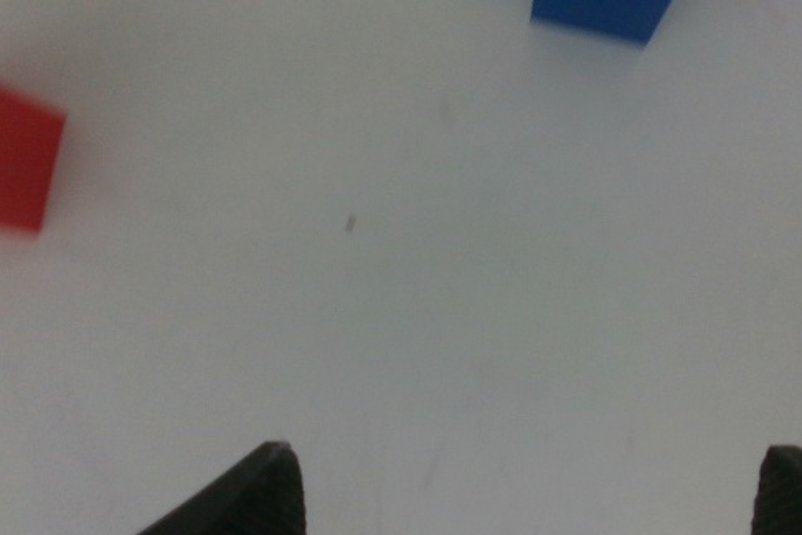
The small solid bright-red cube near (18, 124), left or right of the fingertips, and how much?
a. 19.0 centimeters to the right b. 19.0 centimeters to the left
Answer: b
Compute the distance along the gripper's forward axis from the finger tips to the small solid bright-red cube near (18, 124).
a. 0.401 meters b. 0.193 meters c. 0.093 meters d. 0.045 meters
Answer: b
